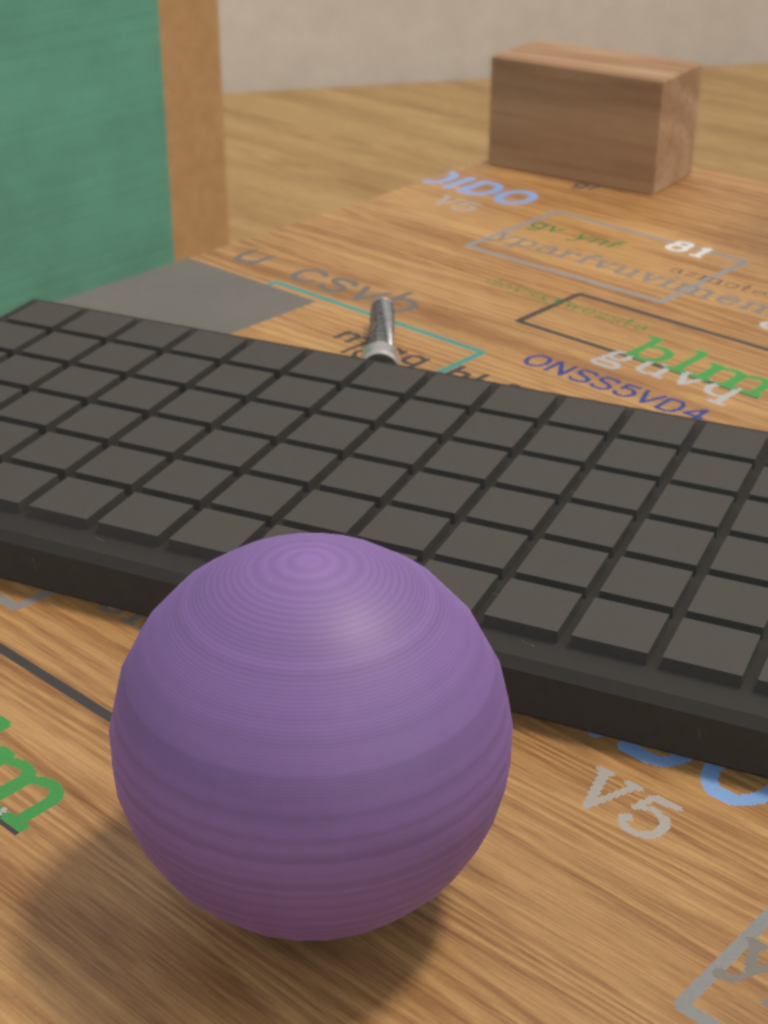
[request] Find the depth of the point at x=237, y=85. Report lengths in mm. Digits only.
[reply] 3593
[request] Find the distance between the ball at pixel x=310, y=736 and the camera. Report lengths in mm. Digits only.
[reply] 230
[request] Give the range difference of the keyboard at pixel x=425, y=470 relative to the point at x=336, y=924. Report lengths in mm. Digits only.
[reply] 142
[request] How far back from the lens is the block at pixel x=594, y=115, in mm? Digits only.
[reply] 636
[request] how far away is the point at x=461, y=611 from the camera in this shot
Report lengths in mm. Digits only.
[reply] 254
